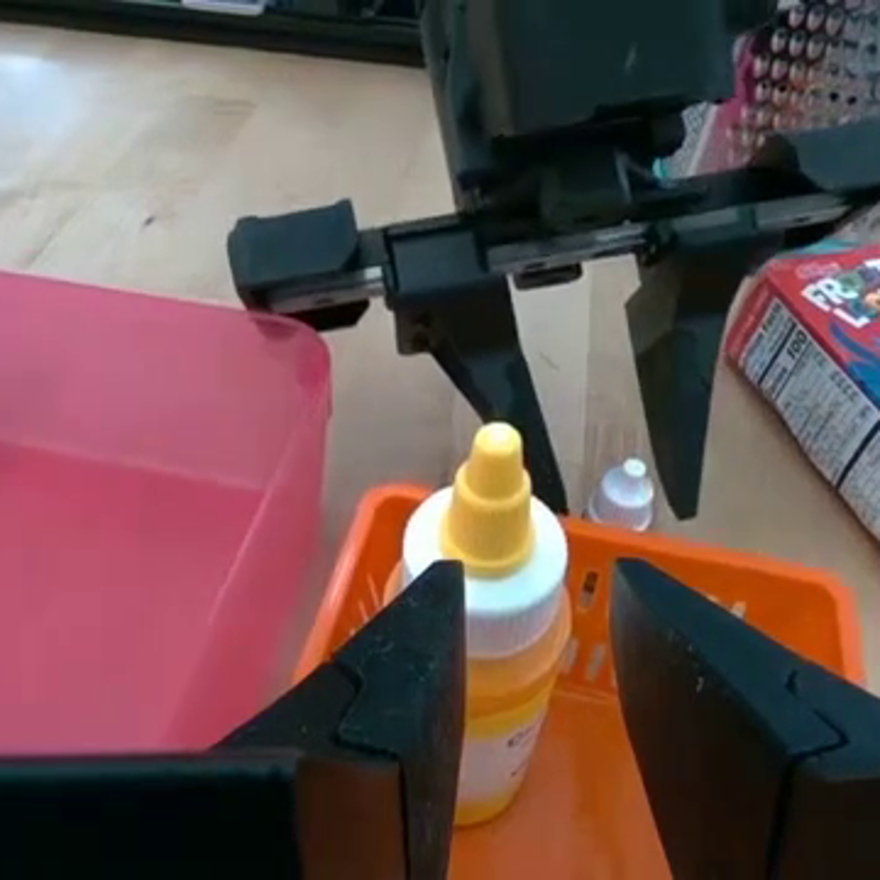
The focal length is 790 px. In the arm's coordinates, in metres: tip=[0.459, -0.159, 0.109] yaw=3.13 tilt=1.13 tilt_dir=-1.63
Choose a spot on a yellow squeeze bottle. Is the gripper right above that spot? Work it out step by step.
Yellow squeeze bottle: at (499, 614)
Where the gripper would land: (513, 654)
Error right in the image: about -0.003 m
Error up in the image: about 0.003 m
Image right, in the arm's axes = (cos(yaw), sin(yaw)) = (cos(3.13), sin(3.13)) = (-1.000, 0.012)
Image up, in the arm's axes = (-sin(yaw), cos(yaw)) = (-0.012, -1.000)
Move = error right * image right + error up * image up = -0.003 * (-1.000, 0.012) + 0.003 * (-0.012, -1.000) = (0.003, -0.003) m
Target = tip + move = (0.459, -0.159) + (0.003, -0.003) = (0.462, -0.162) m
Length of the move = sqrt(0.003^2 + (-0.003)^2) = 0.004 m
Lined up (within 0.02 m)? 0.004 < 0.02, so yes
